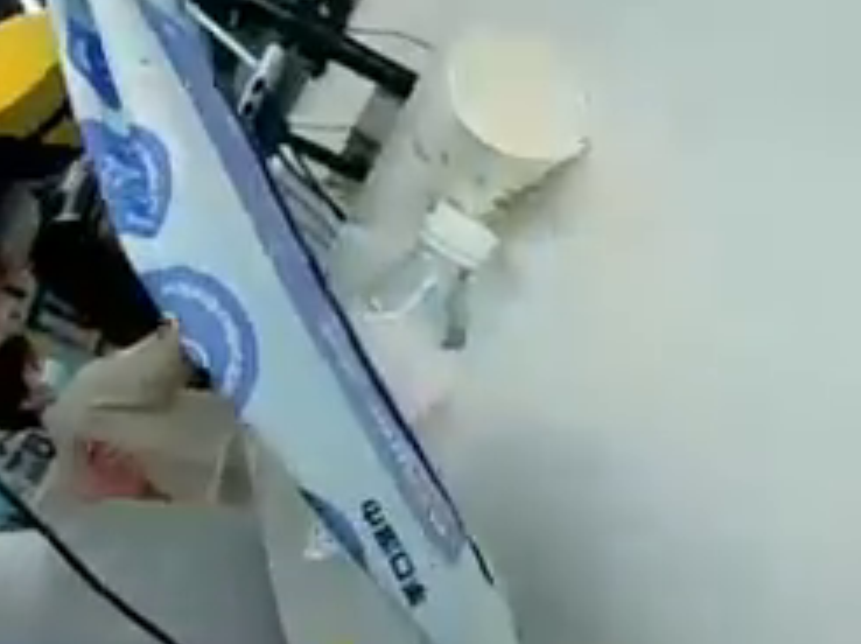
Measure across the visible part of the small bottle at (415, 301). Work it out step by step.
True size ≈ 4.7 cm
Edge pixels: (377, 276), (464, 334)
Apparent size = √((464 - 377)² + (334 - 276)²) = 105 px
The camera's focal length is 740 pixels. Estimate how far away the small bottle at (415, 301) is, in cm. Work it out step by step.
Depth = focal length × true size / apparent size = 740 × 4.7 / 105 = 33.1 cm
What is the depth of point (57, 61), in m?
0.15
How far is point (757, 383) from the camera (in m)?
0.17
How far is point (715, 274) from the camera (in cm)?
20.5
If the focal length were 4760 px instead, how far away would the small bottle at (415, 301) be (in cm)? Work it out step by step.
Depth = focal length × true size / apparent size = 4760 × 4.7 / 105 = 213.1 cm
